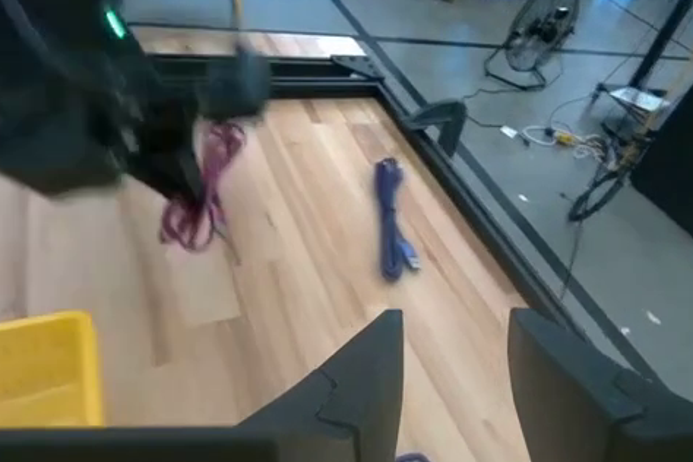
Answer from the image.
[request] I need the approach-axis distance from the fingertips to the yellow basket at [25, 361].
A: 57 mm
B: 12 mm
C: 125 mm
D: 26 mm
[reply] C
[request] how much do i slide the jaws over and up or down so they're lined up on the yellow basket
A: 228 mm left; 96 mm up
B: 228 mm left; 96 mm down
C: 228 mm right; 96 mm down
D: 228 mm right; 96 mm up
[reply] B
